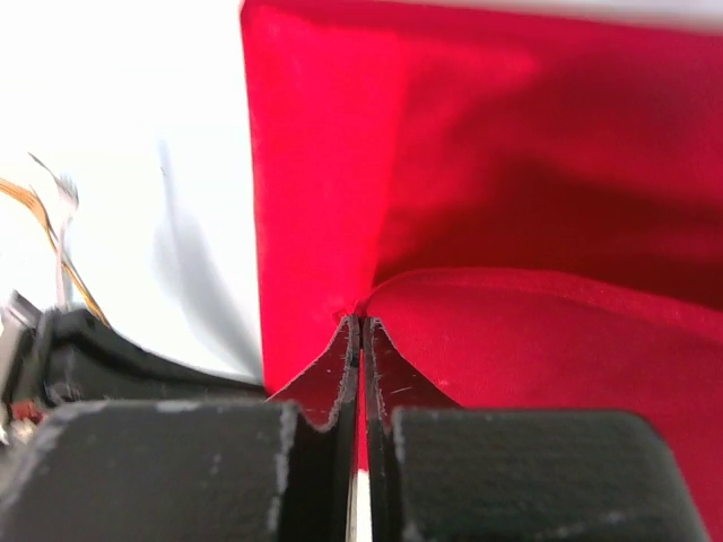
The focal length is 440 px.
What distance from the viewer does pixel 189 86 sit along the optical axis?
226 millimetres

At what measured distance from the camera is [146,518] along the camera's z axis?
0.029 meters

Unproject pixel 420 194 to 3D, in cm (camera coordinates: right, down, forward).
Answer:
(2.1, -3.1, 17.1)

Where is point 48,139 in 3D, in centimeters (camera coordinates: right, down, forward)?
(-24.8, -10.5, 34.0)

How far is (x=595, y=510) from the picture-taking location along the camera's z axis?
1.16 inches

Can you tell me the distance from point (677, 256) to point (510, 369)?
0.225ft

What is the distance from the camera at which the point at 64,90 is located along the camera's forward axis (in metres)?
0.299

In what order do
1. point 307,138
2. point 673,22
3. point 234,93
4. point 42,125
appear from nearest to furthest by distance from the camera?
point 673,22
point 307,138
point 234,93
point 42,125

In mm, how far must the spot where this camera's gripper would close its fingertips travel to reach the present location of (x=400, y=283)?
44

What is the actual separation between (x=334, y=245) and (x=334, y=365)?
10.7cm

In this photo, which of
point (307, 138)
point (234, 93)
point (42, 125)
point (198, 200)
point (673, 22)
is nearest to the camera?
point (673, 22)

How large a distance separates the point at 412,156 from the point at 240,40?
3.90 inches

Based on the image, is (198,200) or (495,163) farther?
(198,200)

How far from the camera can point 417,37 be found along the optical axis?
0.485 ft

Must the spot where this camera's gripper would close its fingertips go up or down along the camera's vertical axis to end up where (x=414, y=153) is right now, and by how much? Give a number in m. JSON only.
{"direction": "up", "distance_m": 0.062}

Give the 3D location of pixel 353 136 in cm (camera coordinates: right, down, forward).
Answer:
(-0.5, -5.5, 17.6)

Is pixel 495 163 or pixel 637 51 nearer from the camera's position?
pixel 637 51

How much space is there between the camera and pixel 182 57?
0.221m

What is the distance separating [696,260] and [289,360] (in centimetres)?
19.4

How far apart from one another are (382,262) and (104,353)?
0.516 ft

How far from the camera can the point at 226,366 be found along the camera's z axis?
310 millimetres

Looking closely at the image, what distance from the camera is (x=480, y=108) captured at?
0.146 m

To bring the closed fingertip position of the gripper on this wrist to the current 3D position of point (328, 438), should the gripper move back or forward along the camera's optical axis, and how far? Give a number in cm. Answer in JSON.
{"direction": "back", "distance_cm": 10.7}

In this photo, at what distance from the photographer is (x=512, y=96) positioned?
0.457 feet

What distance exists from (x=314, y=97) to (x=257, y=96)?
30mm

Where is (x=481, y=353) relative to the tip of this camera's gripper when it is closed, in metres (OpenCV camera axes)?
(0.046, 0.014, 0.023)

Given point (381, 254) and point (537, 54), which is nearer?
point (537, 54)
